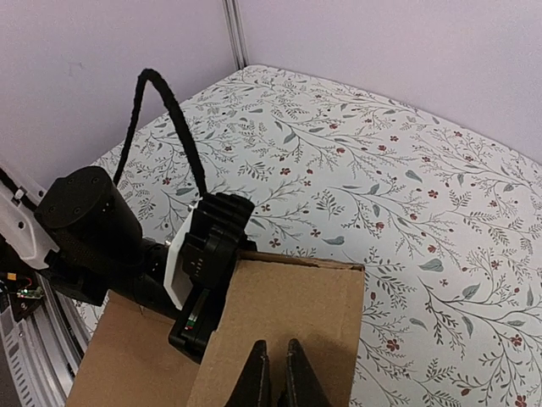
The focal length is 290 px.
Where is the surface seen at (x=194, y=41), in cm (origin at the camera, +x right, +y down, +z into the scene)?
(-21.1, -43.6, 68.3)

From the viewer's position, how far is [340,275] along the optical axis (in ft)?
0.41

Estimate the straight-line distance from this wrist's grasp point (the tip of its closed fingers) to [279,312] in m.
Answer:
0.03

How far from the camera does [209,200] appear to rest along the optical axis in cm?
12.9

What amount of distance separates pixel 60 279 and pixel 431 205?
0.46 m

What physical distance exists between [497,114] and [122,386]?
0.72m

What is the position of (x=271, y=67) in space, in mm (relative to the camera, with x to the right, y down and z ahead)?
(-2, -384, 767)

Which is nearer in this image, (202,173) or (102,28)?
(202,173)

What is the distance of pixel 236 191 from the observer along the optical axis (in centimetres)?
44.4

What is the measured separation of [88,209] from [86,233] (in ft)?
0.05

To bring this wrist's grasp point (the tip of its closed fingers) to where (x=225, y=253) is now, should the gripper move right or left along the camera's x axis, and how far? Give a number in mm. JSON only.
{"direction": "left", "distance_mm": 21}

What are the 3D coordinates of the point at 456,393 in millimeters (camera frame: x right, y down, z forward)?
(190, 199, 211)

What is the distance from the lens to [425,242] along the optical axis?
34.0 centimetres

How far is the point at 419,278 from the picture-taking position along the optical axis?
308 mm

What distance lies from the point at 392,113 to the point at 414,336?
0.44m

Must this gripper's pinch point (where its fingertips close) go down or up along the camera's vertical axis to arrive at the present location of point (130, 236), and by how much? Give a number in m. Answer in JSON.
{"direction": "up", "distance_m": 0.028}

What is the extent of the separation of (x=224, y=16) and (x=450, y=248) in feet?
2.62

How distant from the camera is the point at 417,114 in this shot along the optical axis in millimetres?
534

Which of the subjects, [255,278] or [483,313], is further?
[483,313]

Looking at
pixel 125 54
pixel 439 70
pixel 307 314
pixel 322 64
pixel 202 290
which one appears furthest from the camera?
pixel 322 64

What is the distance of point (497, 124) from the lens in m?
0.43

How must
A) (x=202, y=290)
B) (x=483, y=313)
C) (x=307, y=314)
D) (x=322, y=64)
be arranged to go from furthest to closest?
(x=322, y=64)
(x=483, y=313)
(x=202, y=290)
(x=307, y=314)

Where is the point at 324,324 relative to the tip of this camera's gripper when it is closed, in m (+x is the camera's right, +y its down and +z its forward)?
(0.020, -0.003, 0.017)

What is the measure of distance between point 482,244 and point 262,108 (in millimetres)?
496

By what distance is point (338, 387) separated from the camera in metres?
0.09

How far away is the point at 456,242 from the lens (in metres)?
0.33
